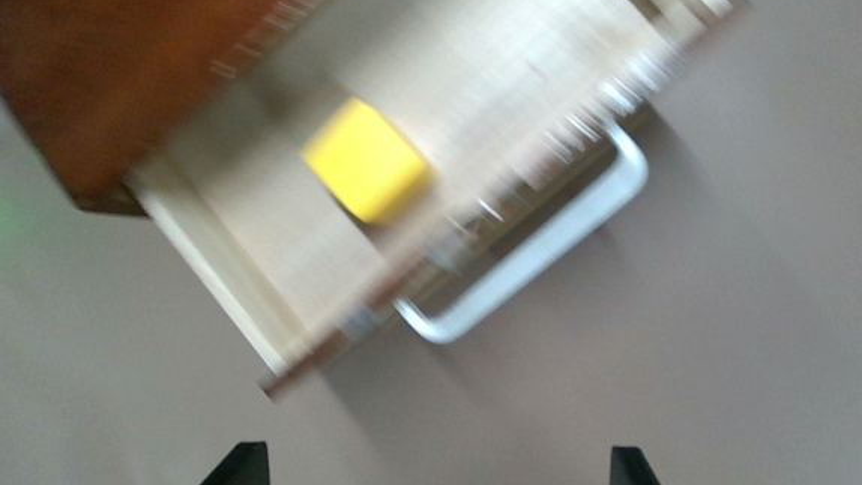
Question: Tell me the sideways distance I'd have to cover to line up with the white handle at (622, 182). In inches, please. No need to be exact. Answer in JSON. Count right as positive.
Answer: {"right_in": 4}

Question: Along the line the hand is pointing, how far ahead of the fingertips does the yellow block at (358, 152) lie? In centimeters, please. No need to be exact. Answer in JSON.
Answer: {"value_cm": 18}

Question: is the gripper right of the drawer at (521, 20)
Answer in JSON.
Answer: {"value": false}

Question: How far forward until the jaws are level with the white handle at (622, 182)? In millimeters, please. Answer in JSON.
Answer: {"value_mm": 222}

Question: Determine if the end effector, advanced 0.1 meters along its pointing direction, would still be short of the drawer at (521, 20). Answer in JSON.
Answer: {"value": true}

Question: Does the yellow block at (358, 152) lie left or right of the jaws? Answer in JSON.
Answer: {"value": "left"}

